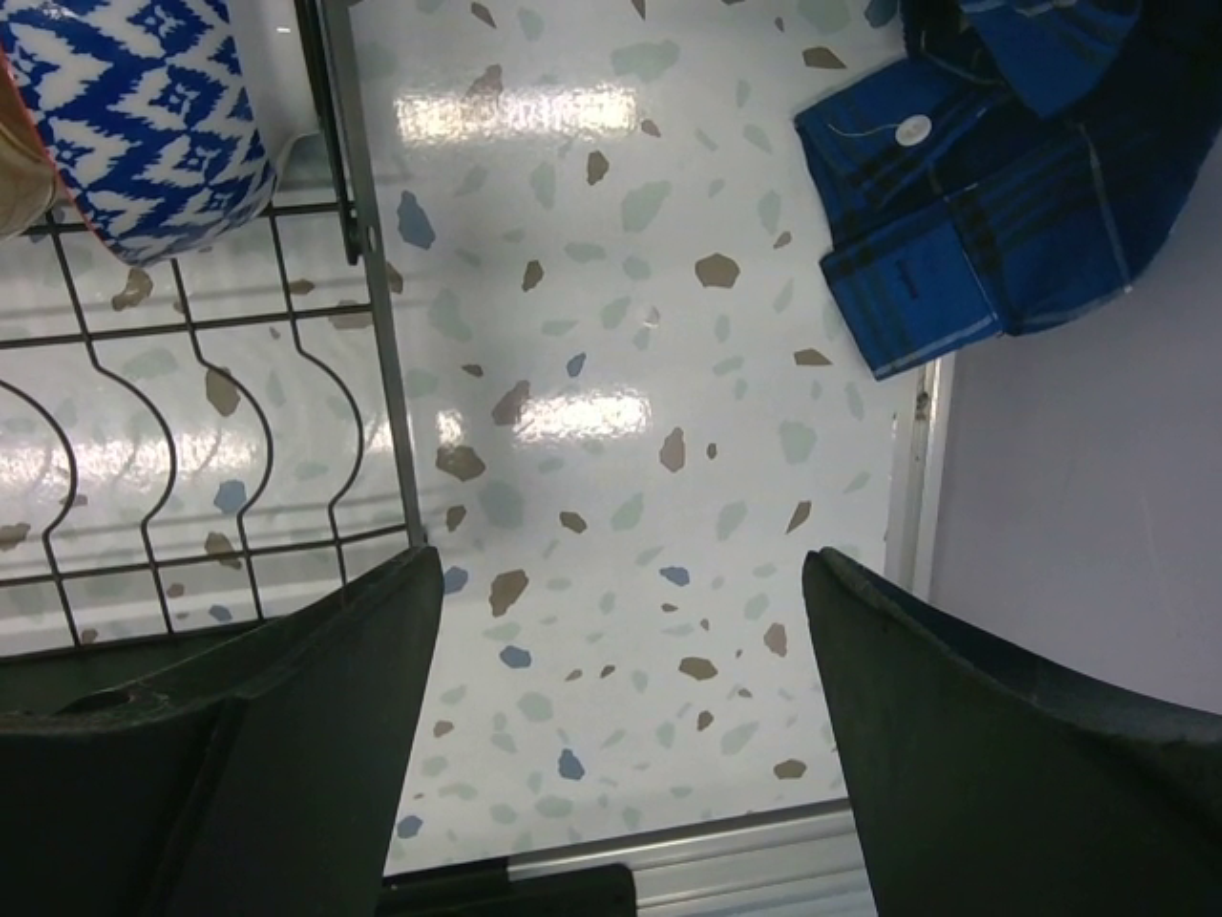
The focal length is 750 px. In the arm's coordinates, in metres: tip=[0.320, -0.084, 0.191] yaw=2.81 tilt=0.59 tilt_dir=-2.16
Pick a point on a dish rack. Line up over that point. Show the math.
Dish rack: at (128, 577)
Spot straight below the gripper: (552, 385)
Gap right in the picture ≈ -0.184 m
Gap up in the picture ≈ -0.078 m
Picture right, in the arm's axes = (cos(yaw), sin(yaw)) = (cos(2.81), sin(2.81)) = (-0.946, 0.326)
Picture up, in the arm's axes = (-sin(yaw), cos(yaw)) = (-0.326, -0.946)
Move = gap right × picture right + gap up × picture up = -0.184 × (-0.946, 0.326) + (-0.078) × (-0.326, -0.946) = (0.199, 0.014) m
Target = tip + move = (0.320, -0.084) + (0.199, 0.014) = (0.519, -0.070) m
Distance to move = √(0.199² + 0.014²) = 0.199 m
Lined up to begin with (within 0.02 m)? 0.199 ≥ 0.02, so no
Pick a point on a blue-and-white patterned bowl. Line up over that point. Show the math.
Blue-and-white patterned bowl: at (128, 85)
Spot straight below the gripper: (552, 385)
Gap right in the picture ≈ -0.100 m
Gap up in the picture ≈ 0.094 m
Picture right, in the arm's axes = (cos(yaw), sin(yaw)) = (cos(2.81), sin(2.81)) = (-0.946, 0.326)
Picture up, in the arm's axes = (-sin(yaw), cos(yaw)) = (-0.326, -0.946)
Move = gap right × picture right + gap up × picture up = -0.100 × (-0.946, 0.326) + 0.094 × (-0.326, -0.946) = (0.064, -0.122) m
Target = tip + move = (0.320, -0.084) + (0.064, -0.122) = (0.384, -0.206) m
Distance to move = √(0.064² + (-0.122)²) = 0.138 m
Lined up to begin with (within 0.02 m)? 0.138 ≥ 0.02, so no
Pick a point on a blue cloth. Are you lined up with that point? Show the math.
Blue cloth: at (990, 218)
Spot straight below the gripper: (552, 385)
Gap right in the picture ≈ 0.164 m
Gap up in the picture ≈ 0.068 m
Picture right, in the arm's axes = (cos(yaw), sin(yaw)) = (cos(2.81), sin(2.81)) = (-0.946, 0.326)
Picture up, in the arm's axes = (-sin(yaw), cos(yaw)) = (-0.326, -0.946)
Move = gap right × picture right + gap up × picture up = 0.164 × (-0.946, 0.326) + 0.068 × (-0.326, -0.946) = (-0.177, -0.011) m
Target = tip + move = (0.320, -0.084) + (-0.177, -0.011) = (0.143, -0.095) m
Distance to move = √((-0.177)² + (-0.011)²) = 0.177 m
Lined up (within 0.02 m)? 0.177 ≥ 0.02, so no
